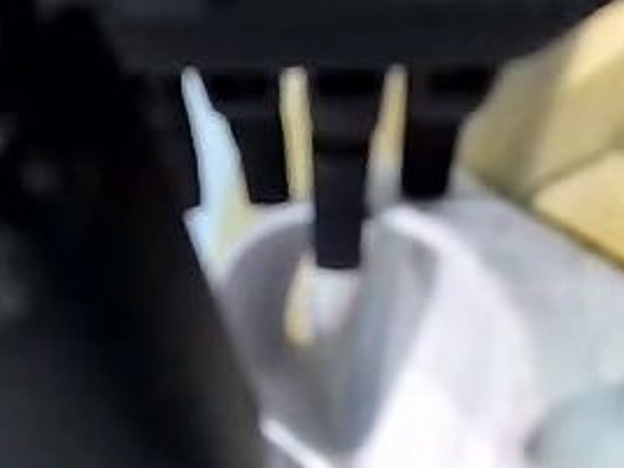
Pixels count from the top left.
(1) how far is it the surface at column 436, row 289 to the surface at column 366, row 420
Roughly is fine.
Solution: 0.04 m
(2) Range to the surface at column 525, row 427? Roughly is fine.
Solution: 0.14 m
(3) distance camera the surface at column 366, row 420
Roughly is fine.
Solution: 0.17 m
